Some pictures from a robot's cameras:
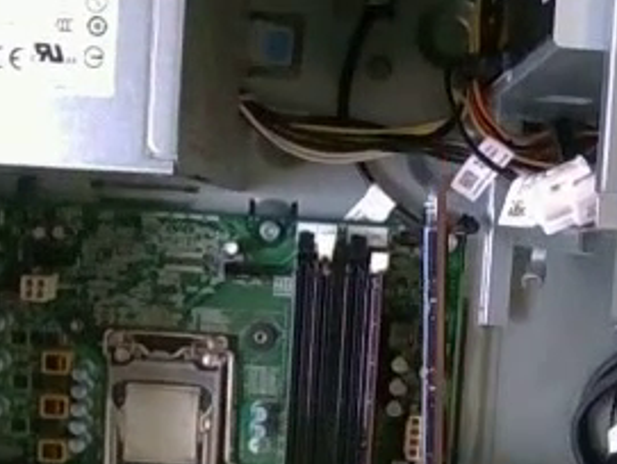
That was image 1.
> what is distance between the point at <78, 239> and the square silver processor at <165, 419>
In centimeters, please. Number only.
8.1
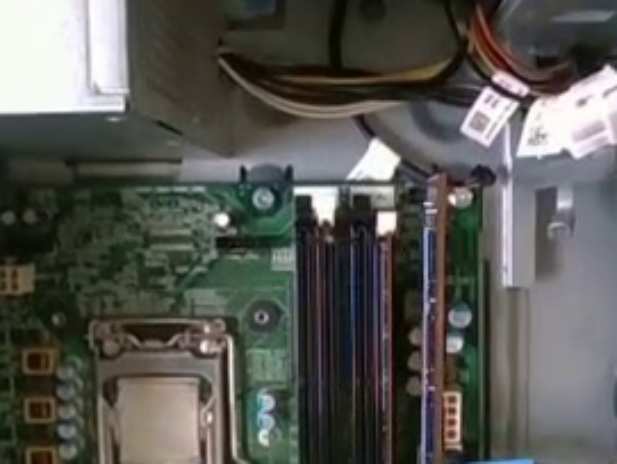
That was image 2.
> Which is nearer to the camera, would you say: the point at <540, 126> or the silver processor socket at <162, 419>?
point at <540, 126>
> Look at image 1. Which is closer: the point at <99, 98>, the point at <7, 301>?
point at <99, 98>
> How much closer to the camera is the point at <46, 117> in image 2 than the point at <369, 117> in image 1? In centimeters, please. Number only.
17.6
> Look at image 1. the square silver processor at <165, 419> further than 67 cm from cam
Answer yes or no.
no
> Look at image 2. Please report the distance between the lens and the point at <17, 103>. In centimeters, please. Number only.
19.3
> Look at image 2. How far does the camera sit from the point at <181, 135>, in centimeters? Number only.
24.8
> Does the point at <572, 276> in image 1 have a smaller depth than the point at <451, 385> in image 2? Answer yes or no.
no
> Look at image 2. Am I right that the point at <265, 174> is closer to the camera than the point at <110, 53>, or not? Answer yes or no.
no
